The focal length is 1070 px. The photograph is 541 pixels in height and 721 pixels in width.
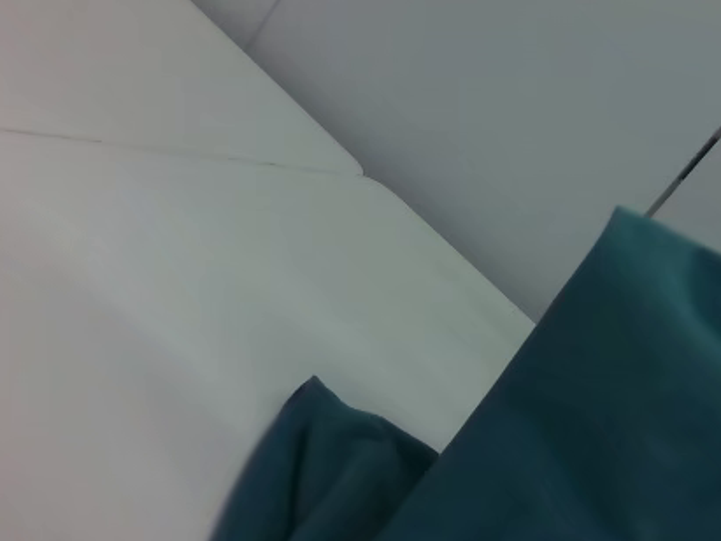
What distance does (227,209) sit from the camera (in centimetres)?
64.6

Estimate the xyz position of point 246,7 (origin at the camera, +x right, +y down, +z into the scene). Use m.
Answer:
(-0.106, -0.244, 1.007)

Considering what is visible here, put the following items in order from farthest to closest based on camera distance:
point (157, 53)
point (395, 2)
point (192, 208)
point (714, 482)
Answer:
point (395, 2) → point (157, 53) → point (192, 208) → point (714, 482)

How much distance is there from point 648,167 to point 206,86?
354 millimetres

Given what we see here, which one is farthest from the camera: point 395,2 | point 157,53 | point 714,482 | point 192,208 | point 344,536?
point 395,2

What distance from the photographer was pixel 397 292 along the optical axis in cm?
71.8

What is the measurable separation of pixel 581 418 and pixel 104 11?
22.84 inches

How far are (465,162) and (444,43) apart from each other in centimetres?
10.4

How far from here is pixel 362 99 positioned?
960 mm

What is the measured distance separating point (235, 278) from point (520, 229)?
0.389 m

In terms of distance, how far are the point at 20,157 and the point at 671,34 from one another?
1.728 ft

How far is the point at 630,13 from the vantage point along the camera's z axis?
0.849 meters

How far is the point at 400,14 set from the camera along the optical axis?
3.076ft

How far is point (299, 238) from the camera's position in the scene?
68.3 cm

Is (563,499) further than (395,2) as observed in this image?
No

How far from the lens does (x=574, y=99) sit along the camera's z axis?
0.874 meters

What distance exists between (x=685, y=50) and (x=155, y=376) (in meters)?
0.559

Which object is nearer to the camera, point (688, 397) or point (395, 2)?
point (688, 397)

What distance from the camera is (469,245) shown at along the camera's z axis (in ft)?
3.033

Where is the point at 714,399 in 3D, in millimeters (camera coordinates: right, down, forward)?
(114, 42, 340)

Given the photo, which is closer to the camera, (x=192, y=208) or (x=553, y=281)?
(x=192, y=208)

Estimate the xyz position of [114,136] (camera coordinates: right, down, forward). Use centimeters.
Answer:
(-14.1, -7.8, 62.8)

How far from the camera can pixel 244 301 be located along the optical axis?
55.7 centimetres
